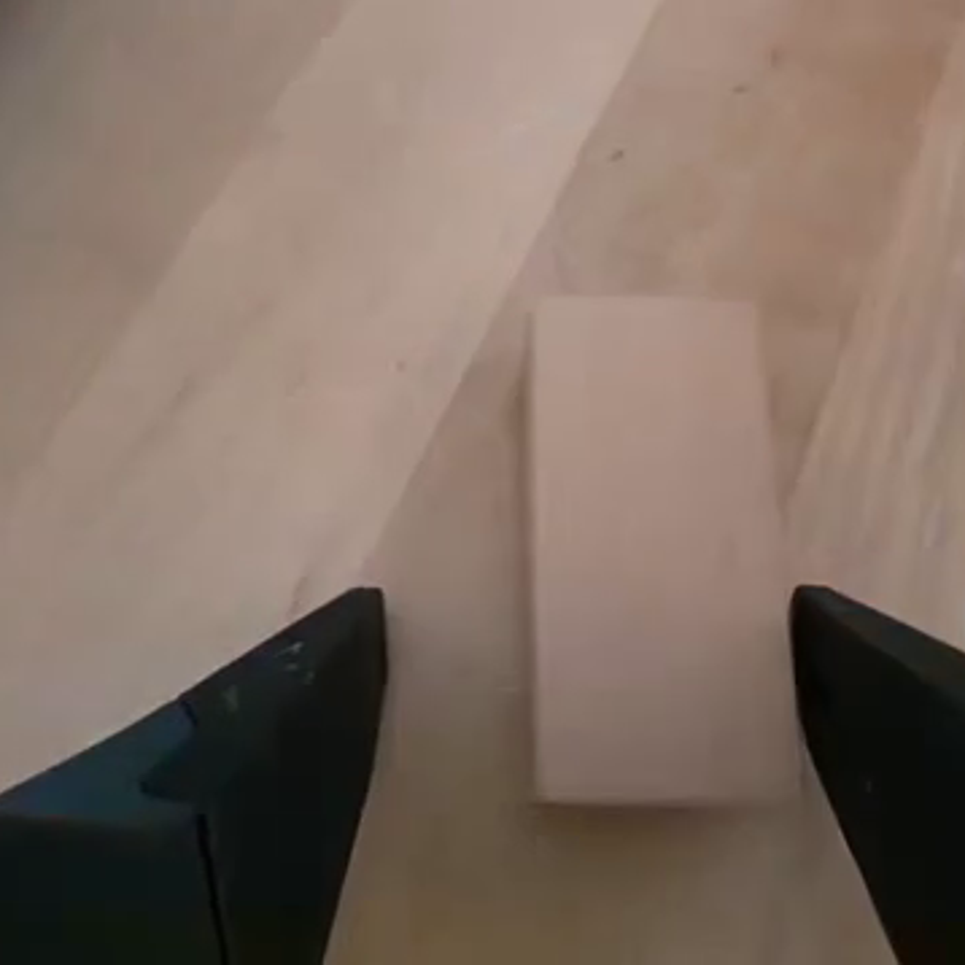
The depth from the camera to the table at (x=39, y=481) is 112 mm.
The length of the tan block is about 59 mm.
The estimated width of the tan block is 29 mm.
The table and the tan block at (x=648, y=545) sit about 78 mm from each other.
